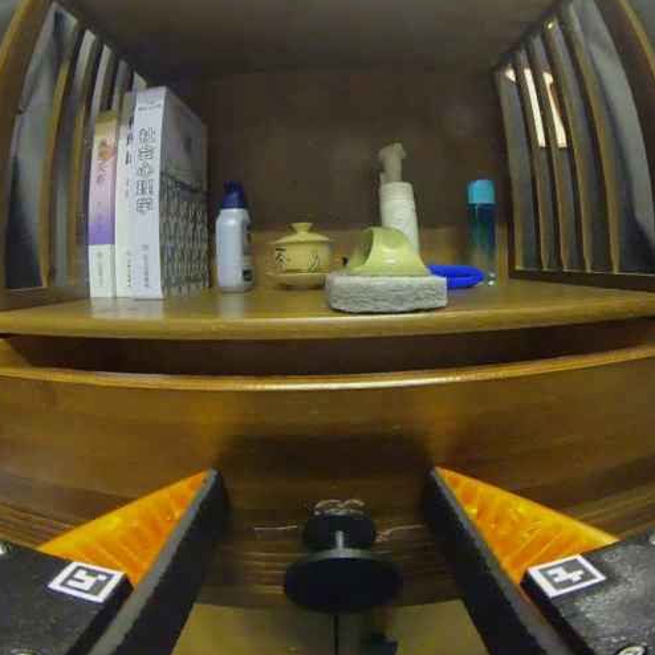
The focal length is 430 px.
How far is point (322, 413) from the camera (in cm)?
14.4
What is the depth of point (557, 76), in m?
0.378
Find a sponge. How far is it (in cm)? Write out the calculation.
Location: (357, 293)
Opposite edges: (326, 291), (447, 295)
Apparent size = √((447 − 326)² + (295 − 291)²) = 121 px
Physical size ≈ 7.4 cm
Distance from the camera = focal length × physical size ÷ apparent size = 430 × 7.4 ÷ 121 = 26.3 cm
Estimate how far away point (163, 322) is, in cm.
25.2
